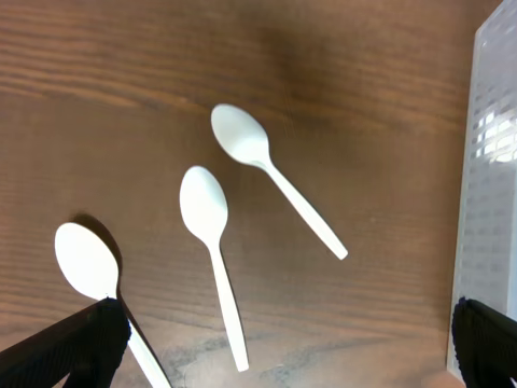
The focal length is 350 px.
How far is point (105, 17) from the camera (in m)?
0.302
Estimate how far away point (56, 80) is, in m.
0.292
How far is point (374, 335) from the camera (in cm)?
29.2
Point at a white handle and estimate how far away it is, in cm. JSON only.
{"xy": [312, 219], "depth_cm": 29.8}
